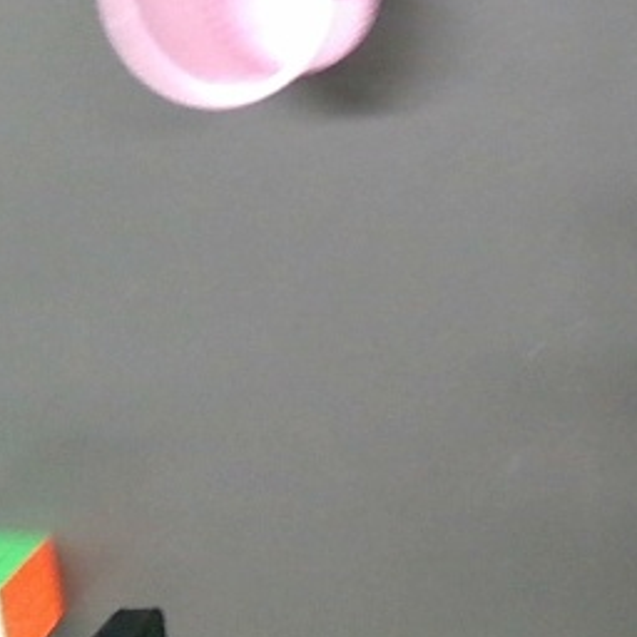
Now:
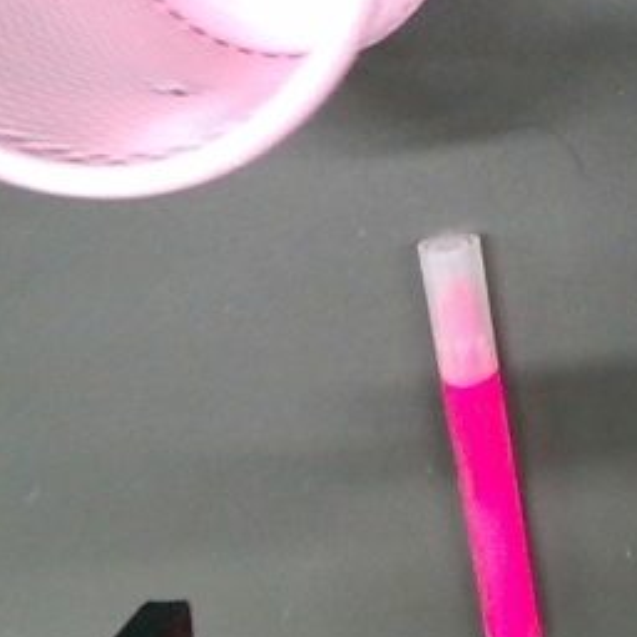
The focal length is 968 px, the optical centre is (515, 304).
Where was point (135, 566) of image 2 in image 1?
[184, 337]
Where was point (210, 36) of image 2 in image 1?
[254, 60]
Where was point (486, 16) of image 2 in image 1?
[380, 60]
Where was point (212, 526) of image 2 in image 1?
[228, 315]
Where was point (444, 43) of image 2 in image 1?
[361, 71]
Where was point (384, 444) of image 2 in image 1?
[321, 272]
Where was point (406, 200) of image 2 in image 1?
[339, 145]
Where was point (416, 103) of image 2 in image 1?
[347, 98]
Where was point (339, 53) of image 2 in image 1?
[304, 63]
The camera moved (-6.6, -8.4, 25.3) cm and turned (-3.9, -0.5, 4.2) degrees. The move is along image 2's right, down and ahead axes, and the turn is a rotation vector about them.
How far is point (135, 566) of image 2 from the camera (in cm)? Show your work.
Same point in image 1: (184, 337)
Lens distortion: small
With the camera's turn undone = (184, 337) rotated by (3.9, 0.5, -4.2) degrees = (195, 295)
Disparity in y = 295 − 566 = -271 px
Pixels from centre = 295 − 304 = -9 px
Depth = (focal length × move down − pixels from centre × move ahead) ÷ disparity = (968 × (-8.4) − (-9) × 25.3) ÷ (-271) = (-8131.2 − (-227.7)) ÷ (-271) = -7903.5 ÷ (-271) = 29.2 cm
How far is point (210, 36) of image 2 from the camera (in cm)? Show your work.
Same point in image 1: (254, 60)
Lens distortion: small
With the camera's turn undone = (254, 60) rotated by (3.9, 0.5, -4.2) degrees = (238, 9)
Disparity in x = 238 − 210 = 28 px
Pixels from centre = 238 − 515 = -277 px
Depth = (focal length × move right − pixels from centre × move ahead) ÷ disparity = (968 × (-6.6) − (-277) × 25.3) ÷ 28 = (-6388.8 − (-7008.1)) ÷ 28 = 619.3 ÷ 28 = 22.1 cm
